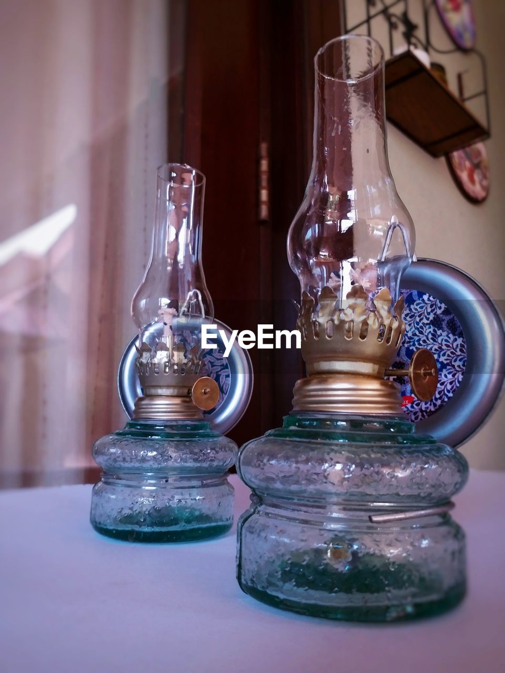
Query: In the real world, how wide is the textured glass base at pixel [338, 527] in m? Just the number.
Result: 0.078
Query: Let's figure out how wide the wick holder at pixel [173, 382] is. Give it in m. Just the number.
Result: 0.047
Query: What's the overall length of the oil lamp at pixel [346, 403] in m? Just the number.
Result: 0.204
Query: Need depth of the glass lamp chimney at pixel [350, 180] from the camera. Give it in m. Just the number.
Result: 0.322
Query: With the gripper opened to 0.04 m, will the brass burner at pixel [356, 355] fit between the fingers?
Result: No
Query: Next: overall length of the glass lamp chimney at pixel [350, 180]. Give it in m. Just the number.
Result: 0.107
